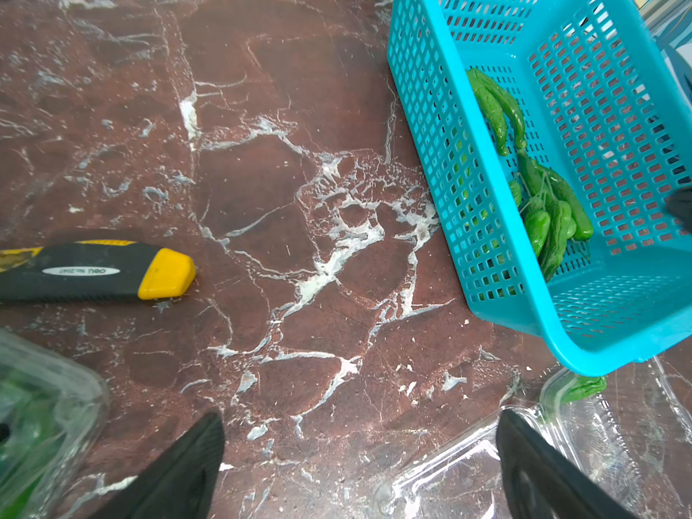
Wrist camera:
(1) does the gripper need to shift right to line up with the yellow-black utility knife at [95, 269]
True or false?
Solution: false
(2) Along the approach vector, what's the offset from the TCP to the yellow-black utility knife at [95, 269]? Roughly is fine.
Solution: 9 cm
(3) What distance along the pointing axis separates the jaws from the teal basket at [643, 283]? Roughly is fine.
Solution: 16 cm
(4) gripper to the teal basket at [643, 283]: go left or go right?
Solution: right
